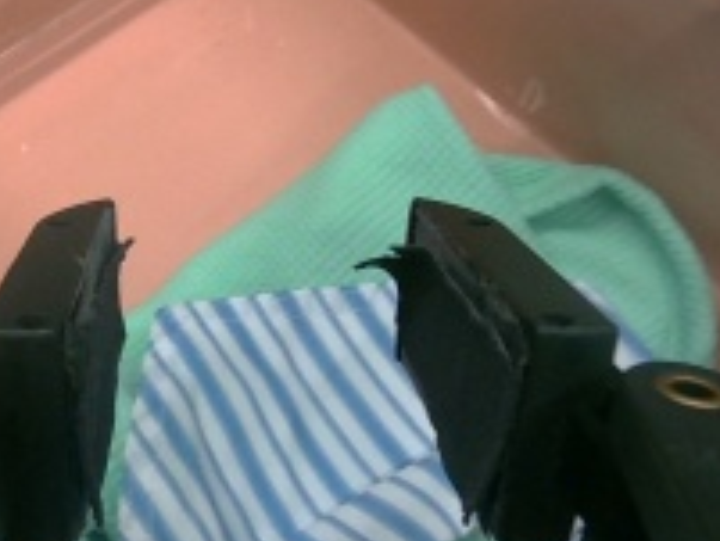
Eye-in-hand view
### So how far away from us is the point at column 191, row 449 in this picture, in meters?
About 0.171 m.

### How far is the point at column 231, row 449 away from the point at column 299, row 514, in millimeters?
About 21 mm.

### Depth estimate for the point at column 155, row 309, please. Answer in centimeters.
About 20.4 cm.

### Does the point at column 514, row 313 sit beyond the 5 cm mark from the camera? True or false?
True.

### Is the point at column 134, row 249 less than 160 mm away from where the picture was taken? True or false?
False.

